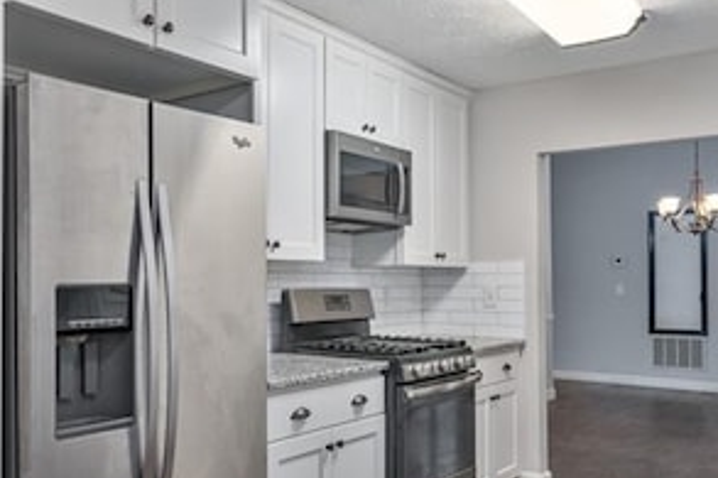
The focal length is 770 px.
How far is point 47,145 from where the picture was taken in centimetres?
178

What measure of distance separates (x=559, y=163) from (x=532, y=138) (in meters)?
5.02

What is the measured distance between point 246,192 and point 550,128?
2779 mm

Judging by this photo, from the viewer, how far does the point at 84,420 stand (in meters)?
1.90

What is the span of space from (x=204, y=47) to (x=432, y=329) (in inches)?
116

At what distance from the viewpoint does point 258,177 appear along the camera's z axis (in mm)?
2441

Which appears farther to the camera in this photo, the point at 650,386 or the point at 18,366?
the point at 650,386

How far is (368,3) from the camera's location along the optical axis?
11.1 feet

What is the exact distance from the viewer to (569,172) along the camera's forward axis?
379 inches

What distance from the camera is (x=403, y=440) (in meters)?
3.25

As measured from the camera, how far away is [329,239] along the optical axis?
415 cm

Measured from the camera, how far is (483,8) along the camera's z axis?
3.51 m

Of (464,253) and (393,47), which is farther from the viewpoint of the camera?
(464,253)

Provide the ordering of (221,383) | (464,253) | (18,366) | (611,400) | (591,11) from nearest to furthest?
(18,366)
(221,383)
(591,11)
(464,253)
(611,400)

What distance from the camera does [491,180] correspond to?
16.1 feet

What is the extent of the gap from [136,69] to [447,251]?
2563 millimetres

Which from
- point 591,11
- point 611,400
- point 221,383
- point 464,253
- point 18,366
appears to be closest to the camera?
point 18,366

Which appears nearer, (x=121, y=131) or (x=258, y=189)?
(x=121, y=131)

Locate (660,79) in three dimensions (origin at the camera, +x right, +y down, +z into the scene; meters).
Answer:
(1.53, -0.82, 4.48)

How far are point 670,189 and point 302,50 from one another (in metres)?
6.68

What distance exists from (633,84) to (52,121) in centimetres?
354

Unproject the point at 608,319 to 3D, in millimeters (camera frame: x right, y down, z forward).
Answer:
(2785, 955, 9518)

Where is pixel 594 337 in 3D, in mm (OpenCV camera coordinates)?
(2655, 1166, 9599)
